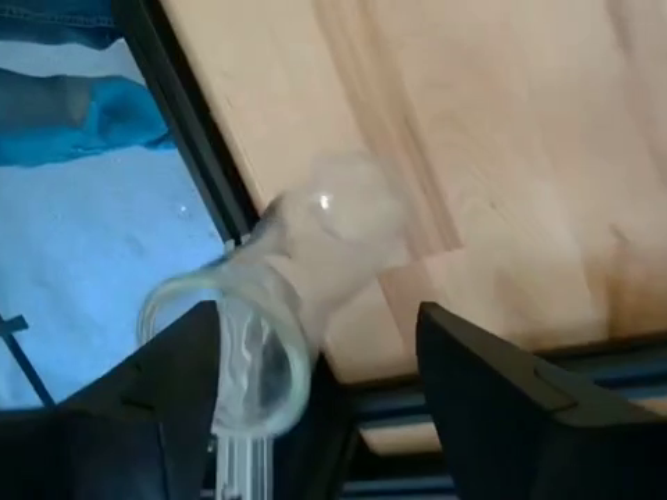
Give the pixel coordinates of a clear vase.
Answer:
(289,297)

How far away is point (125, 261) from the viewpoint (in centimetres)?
114.6

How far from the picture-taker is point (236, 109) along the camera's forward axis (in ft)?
0.762

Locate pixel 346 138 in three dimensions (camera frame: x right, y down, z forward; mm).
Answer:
(6, -55, 221)

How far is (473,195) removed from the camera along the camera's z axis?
8.46 inches

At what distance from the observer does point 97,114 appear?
1.972 ft

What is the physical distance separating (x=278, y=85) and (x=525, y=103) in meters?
0.112

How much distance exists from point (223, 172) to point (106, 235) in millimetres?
1042

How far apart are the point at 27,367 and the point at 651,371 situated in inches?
68.55

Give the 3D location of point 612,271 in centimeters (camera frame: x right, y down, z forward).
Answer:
(12.3, 1.0, 21.2)

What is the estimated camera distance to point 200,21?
220 millimetres

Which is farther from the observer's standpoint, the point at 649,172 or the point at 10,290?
the point at 10,290

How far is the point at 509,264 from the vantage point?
8.78 inches

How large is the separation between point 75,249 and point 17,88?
0.779m

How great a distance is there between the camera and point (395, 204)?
227mm

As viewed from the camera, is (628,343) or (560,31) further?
(628,343)

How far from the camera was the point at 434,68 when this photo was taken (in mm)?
200

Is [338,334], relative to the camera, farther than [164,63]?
Yes
